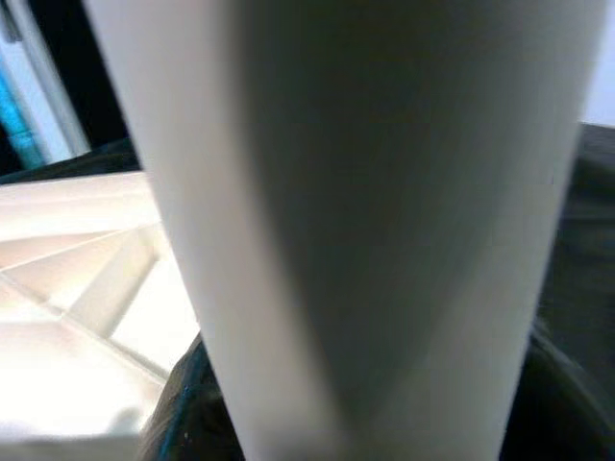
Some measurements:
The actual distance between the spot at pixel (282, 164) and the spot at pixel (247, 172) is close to 0.2 in.
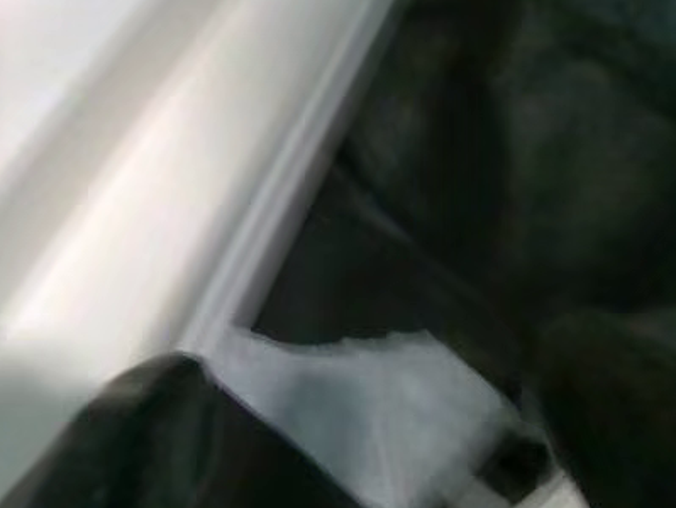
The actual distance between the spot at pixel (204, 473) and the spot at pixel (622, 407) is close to 2.3 in.
